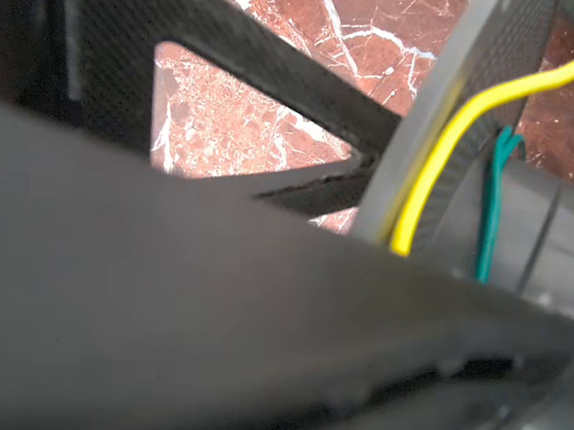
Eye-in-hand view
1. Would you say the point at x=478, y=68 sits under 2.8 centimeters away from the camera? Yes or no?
no
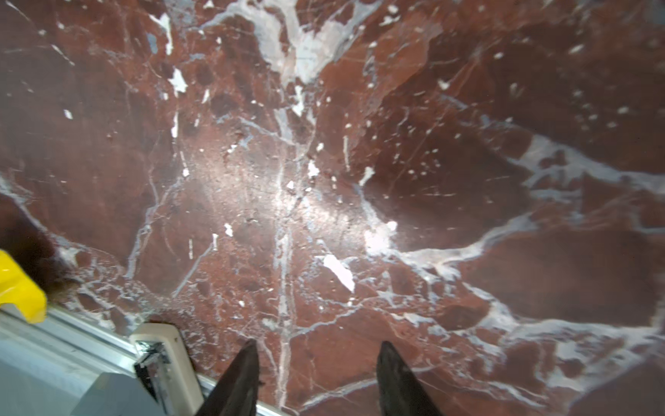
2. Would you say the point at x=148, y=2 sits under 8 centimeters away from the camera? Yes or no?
no
